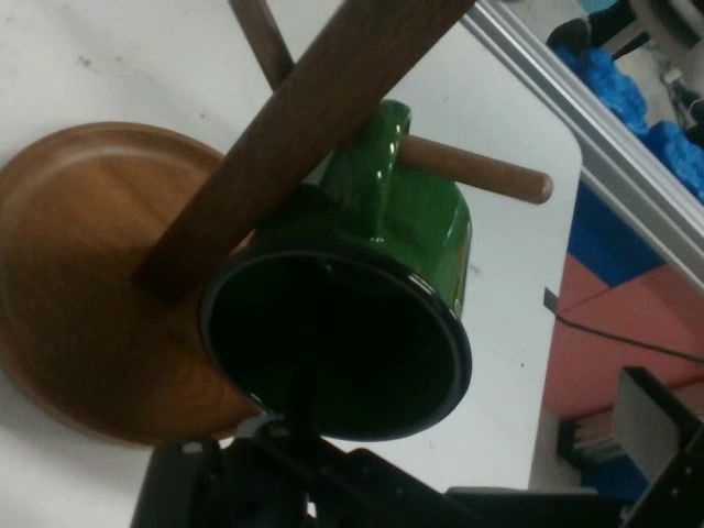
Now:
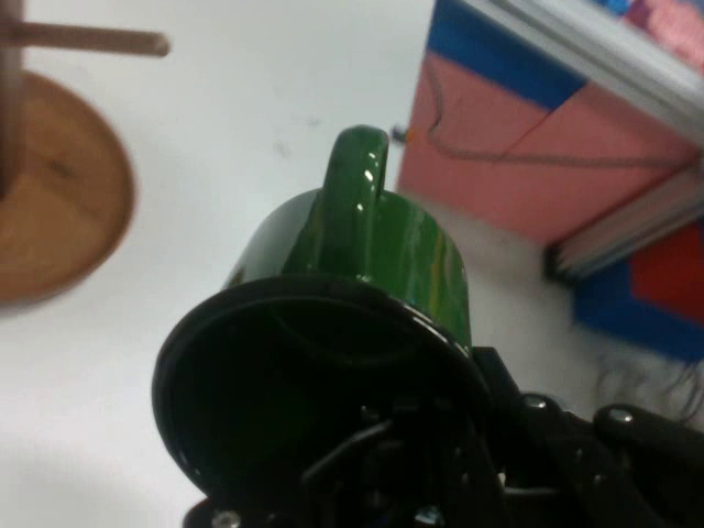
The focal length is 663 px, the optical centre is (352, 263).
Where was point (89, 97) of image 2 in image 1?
hidden
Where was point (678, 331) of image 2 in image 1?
out of view
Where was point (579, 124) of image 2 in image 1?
[636, 307]
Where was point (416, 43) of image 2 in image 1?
[564, 205]
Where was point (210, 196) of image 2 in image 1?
hidden
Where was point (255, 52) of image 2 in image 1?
hidden
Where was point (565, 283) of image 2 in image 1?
[574, 465]
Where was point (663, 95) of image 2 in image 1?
out of view
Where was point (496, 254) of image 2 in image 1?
hidden
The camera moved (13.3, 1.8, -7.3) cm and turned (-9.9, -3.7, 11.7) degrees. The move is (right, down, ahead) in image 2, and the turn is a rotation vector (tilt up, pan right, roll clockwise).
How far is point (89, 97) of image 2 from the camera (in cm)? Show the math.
Match in image 1: hidden, so can't triangulate
Estimated depth ≈ 43.5 cm
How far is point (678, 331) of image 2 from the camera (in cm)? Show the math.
Match in image 1: out of view, so can't triangulate
Estimated depth ≈ 134.4 cm
